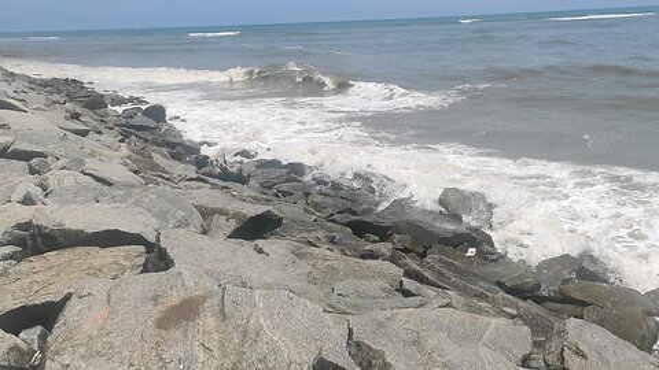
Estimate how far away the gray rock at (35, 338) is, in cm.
386.3
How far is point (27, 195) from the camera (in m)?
6.059
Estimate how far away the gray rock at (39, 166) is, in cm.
735.9
